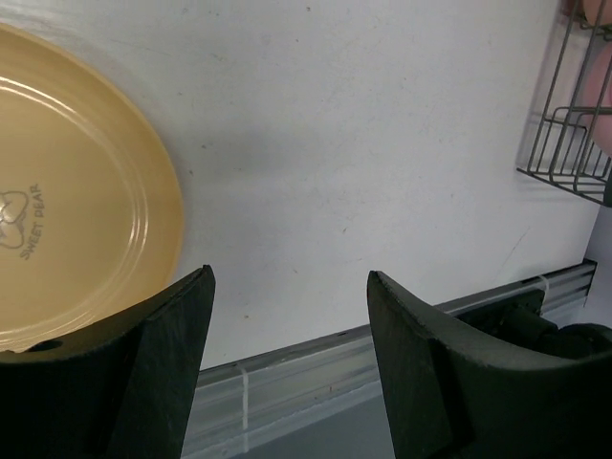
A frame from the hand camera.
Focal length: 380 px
Depth reading at the spot at [156, 360], in cm? Round it. Reply in plain English.
=> I'd say 9cm.
Say whether the spot at [470, 318] is located less than 90cm from the camera that shot this.
=> yep
What's the camera's distance to the spot at [200, 200], in cm? Round it. Reply in plain English.
=> About 27cm from the camera.
What's the depth of the spot at [243, 113] in this frame, in cm? Round it. Reply in plain English.
=> Maybe 26cm.
how far between the spot at [200, 200] and the spot at [246, 124]
I need it in cm. Round it. Reply in plain English.
=> Somewhere around 6cm.
